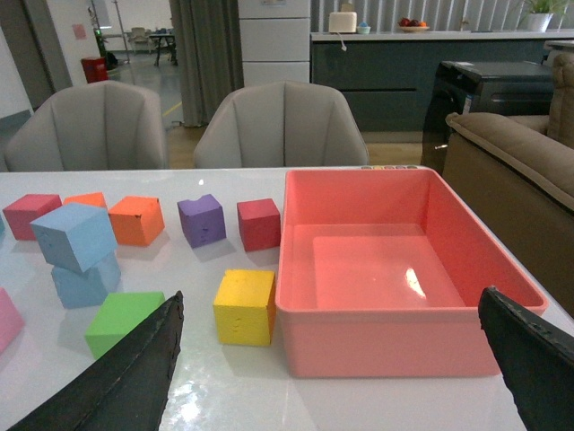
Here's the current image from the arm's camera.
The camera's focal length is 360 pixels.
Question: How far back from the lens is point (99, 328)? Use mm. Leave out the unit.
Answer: 355

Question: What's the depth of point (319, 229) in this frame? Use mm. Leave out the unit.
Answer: 625

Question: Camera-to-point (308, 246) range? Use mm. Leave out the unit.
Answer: 583

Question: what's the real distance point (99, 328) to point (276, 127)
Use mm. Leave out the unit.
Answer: 828

